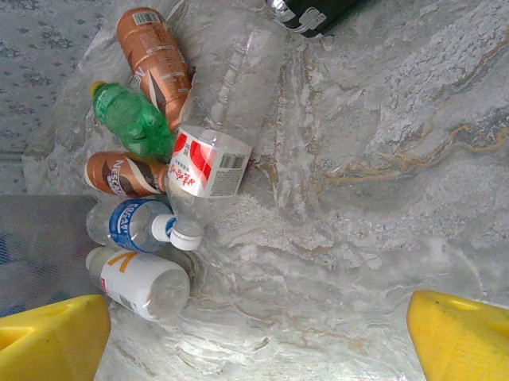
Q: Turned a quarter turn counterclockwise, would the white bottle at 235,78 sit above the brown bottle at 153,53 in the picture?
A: Yes.
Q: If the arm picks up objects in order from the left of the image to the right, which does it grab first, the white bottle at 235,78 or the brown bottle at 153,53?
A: The brown bottle.
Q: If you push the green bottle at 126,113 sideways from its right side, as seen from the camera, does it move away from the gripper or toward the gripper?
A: Away from the gripper.
